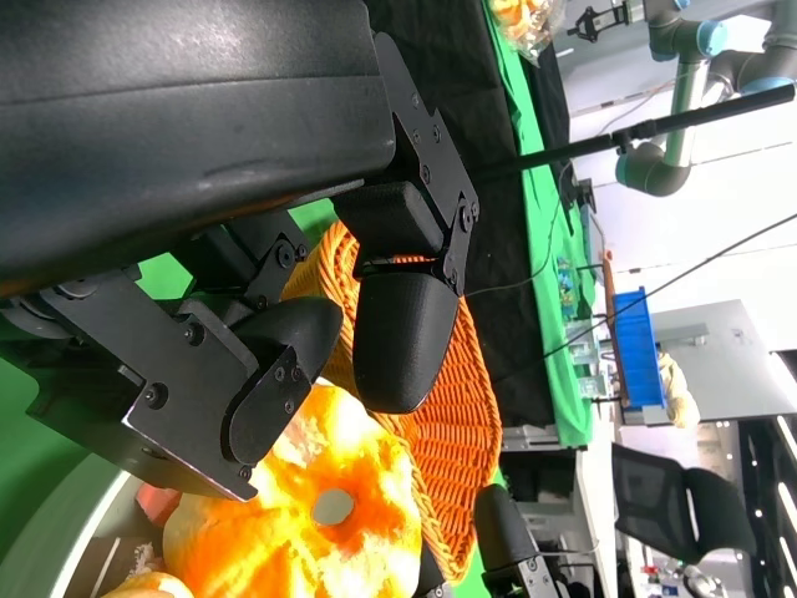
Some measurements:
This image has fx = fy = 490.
**Question:** Getting the blue bin at (631, 324) to the basket at (452, 435) means moving it which way on screen, right or left?
**Answer:** Left

**Question:** Judging by depth from the camera, is the basket at (452, 435) farther or closer than the blue bin at (631, 324)?
**Answer:** Closer

**Question:** Fingers open to 20 cm. Is the blue bin at (631, 324) narrow enough for them?
**Answer:** Yes

**Question:** With the basket at (452, 435) as the fixed target, is the blue bin at (631, 324) moved down or up in the image?
**Answer:** Down

